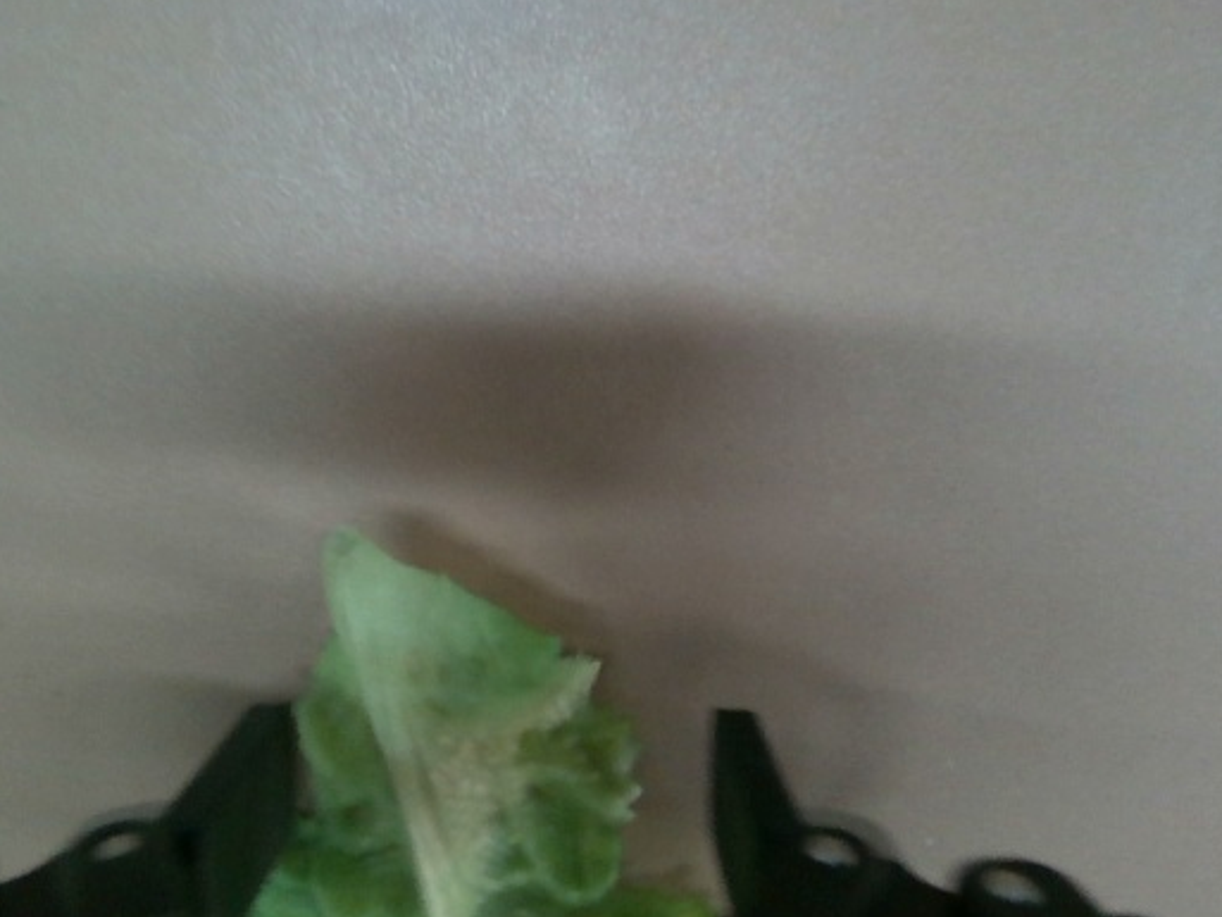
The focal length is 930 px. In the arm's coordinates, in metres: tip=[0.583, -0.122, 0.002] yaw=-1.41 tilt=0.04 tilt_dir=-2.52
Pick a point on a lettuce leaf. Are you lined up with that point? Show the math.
Lettuce leaf: at (458, 789)
Where the gripper would land: (509, 746)
Gap right in the image ≈ -0.008 m
Gap up in the image ≈ -0.001 m
Image right, in the arm's axes = (cos(yaw), sin(yaw)) = (cos(-1.41), sin(-1.41)) = (0.160, -0.987)
Image up, in the arm's axes = (-sin(yaw), cos(yaw)) = (0.987, 0.160)
Move = gap right × image right + gap up × image up = -0.008 × (0.160, -0.987) + (-0.001) × (0.987, 0.160) = (-0.002, 0.008) m
New position = tip + move = (0.583, -0.122) + (-0.002, 0.008) = (0.581, -0.114) m
Length of the move = √((-0.002)² + 0.008²) = 0.008 m
Lined up (within 0.02 m)? 0.008 < 0.02, so yes
